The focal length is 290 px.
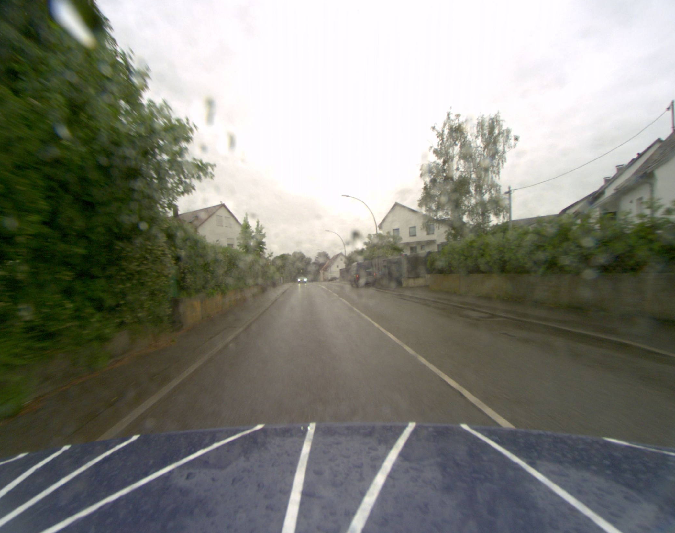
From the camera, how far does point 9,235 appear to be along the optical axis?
2.68 metres

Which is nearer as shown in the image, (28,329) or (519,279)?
(28,329)

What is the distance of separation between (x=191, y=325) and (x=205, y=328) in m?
0.44

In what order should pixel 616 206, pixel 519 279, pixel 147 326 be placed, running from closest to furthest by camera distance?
1. pixel 147 326
2. pixel 519 279
3. pixel 616 206

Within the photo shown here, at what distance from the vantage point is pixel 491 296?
511 inches

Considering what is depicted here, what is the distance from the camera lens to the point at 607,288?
817cm

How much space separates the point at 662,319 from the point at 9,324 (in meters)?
11.4

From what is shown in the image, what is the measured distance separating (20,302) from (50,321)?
1.82 feet

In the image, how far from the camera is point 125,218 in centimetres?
465

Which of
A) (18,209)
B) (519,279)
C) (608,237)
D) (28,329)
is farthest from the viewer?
(519,279)

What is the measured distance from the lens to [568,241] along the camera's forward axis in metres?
9.62

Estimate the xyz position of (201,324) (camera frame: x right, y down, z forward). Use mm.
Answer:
(-4451, 1881, 9165)

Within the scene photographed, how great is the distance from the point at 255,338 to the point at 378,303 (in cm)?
866

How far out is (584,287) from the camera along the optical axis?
8.79 meters

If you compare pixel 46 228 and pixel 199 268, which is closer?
pixel 46 228

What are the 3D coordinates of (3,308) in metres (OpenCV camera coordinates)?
(-3.94, 0.49, 3.12)

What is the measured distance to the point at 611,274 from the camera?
8.18 metres

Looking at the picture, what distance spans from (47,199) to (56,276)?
1207mm

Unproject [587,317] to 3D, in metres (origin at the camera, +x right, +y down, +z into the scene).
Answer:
(6.78, 1.42, 8.66)

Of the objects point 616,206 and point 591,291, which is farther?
point 616,206

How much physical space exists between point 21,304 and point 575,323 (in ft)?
36.9

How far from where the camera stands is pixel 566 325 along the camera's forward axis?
7.99 meters

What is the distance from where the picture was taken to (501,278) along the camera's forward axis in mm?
12368
